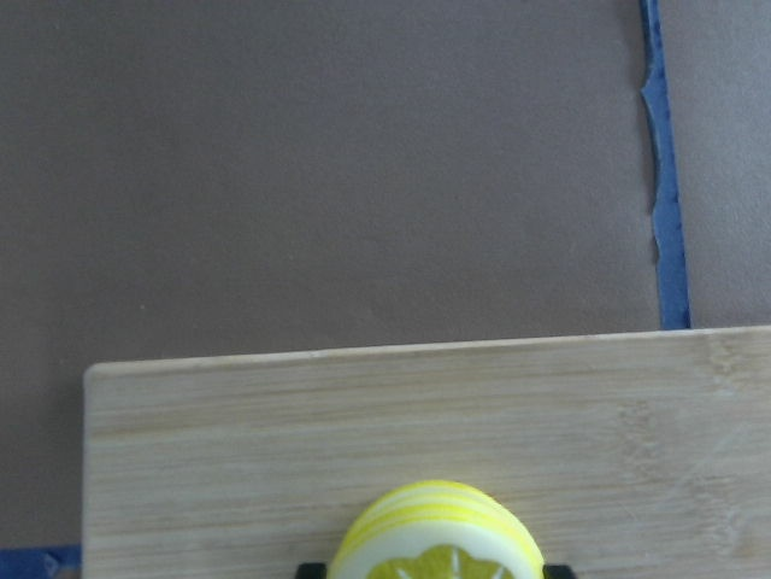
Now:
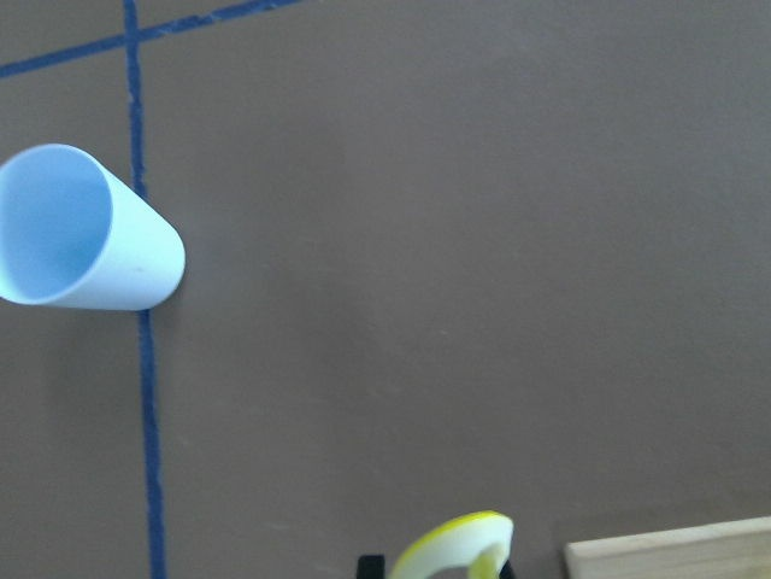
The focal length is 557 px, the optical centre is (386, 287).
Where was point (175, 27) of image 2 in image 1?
out of view
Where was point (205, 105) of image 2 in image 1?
out of view
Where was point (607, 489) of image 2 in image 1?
[192, 287]
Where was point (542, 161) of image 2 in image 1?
out of view
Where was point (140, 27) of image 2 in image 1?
out of view
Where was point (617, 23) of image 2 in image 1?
out of view
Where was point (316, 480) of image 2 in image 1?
out of view
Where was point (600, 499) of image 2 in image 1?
[177, 302]
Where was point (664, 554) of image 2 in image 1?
[231, 377]
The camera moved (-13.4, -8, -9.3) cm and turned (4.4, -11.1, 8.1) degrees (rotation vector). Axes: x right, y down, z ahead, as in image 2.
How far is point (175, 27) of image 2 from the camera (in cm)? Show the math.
Match in image 1: out of view, so can't triangulate
Depth: about 36.9 cm
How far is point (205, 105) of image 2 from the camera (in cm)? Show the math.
Match in image 1: out of view, so can't triangulate
Depth: about 35.4 cm
